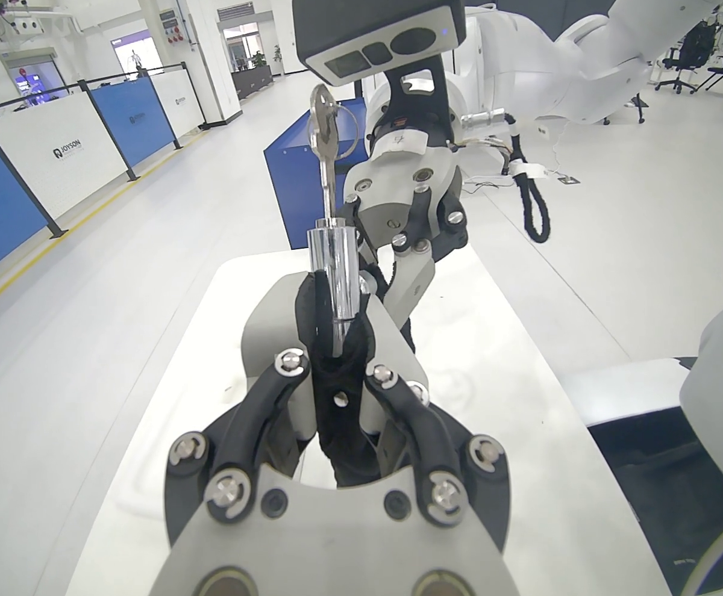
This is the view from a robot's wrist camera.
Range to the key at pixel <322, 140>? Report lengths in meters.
Approx. 0.123 meters.

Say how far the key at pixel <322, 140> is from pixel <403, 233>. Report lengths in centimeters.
Approx. 6.4 centimeters.

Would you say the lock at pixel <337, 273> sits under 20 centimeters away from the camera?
Yep.

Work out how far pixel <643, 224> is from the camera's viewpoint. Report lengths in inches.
Approx. 68.9 inches.

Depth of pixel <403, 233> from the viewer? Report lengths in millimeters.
Approx. 160 millimeters.

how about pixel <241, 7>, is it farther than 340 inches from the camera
Nope.

